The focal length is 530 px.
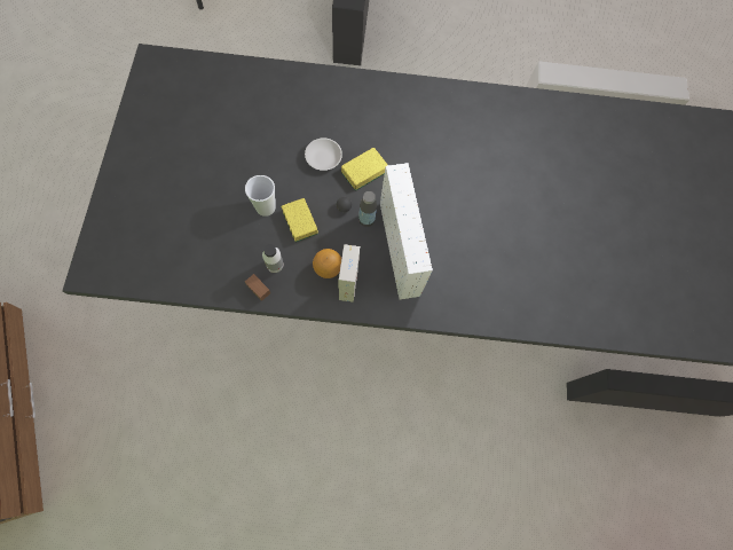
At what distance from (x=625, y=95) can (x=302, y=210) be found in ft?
4.801

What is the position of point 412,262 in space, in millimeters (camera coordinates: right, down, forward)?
(105, -27, 1185)

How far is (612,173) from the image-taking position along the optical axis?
152.1 cm

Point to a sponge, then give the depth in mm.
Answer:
(299, 220), 1392 mm

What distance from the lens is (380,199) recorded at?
4.679 feet

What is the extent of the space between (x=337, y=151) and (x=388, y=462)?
50.70 inches

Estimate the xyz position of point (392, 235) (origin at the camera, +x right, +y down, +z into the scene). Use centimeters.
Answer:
(6.5, -10.0, 132.3)

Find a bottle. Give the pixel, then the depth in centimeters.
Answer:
(273,258), 129.5 centimeters

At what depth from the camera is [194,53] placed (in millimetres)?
1595

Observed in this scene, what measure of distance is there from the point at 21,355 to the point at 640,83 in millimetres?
2718

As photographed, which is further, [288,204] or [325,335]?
[325,335]

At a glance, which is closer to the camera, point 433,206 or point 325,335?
point 433,206

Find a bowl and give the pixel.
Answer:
(323,154)

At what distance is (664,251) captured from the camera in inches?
56.91

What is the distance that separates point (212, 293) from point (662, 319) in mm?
1176

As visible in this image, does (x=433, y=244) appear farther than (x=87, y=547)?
No

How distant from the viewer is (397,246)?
1263 millimetres

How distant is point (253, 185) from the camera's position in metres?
1.364

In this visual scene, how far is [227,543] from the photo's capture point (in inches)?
78.76

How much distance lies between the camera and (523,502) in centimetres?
209.7
